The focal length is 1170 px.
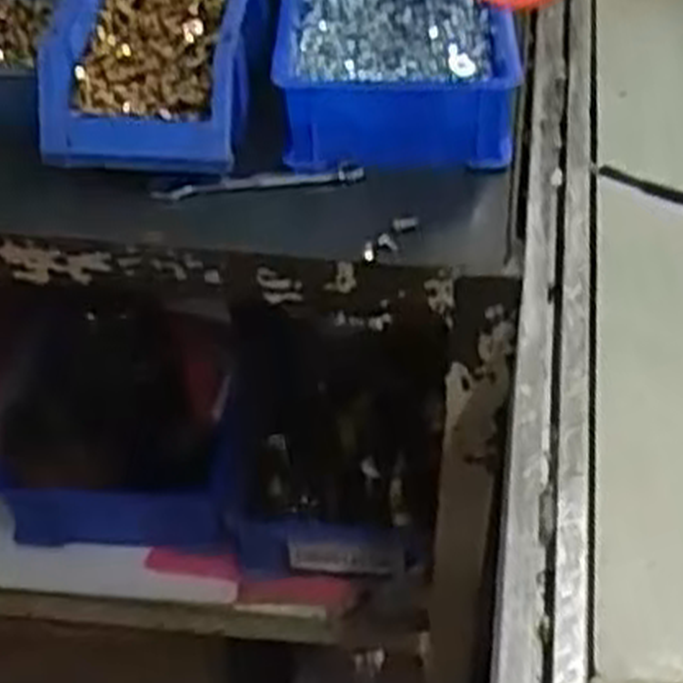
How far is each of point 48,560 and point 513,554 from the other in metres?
0.635

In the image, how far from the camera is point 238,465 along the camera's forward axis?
103.2 cm

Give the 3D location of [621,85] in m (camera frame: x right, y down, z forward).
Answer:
(0.199, -0.180, 0.838)

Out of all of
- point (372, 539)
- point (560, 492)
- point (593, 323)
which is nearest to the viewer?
point (560, 492)

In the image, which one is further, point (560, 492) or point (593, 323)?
point (593, 323)

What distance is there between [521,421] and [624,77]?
0.348m

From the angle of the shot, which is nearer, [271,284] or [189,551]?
[271,284]

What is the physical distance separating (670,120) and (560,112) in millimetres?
91

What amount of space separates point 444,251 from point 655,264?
0.391 feet

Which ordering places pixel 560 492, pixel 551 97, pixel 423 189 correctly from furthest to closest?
pixel 551 97 > pixel 423 189 > pixel 560 492

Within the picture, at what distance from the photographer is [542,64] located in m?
0.828

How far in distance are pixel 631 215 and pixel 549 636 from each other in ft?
0.847

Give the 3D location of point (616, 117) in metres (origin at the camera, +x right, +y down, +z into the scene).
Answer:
(0.194, -0.157, 0.829)

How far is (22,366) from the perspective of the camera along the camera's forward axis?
1.125 m

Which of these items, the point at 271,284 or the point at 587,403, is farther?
the point at 271,284

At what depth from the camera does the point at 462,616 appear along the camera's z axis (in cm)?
94.1

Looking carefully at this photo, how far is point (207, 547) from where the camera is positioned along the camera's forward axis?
1.027m

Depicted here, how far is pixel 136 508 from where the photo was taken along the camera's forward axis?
100.4 cm

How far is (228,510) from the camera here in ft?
3.313

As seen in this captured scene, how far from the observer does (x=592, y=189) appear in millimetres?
709

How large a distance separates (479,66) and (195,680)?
0.708 m

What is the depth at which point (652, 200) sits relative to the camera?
2.144ft

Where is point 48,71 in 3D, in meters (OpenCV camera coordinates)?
(-0.170, -0.156, 0.710)
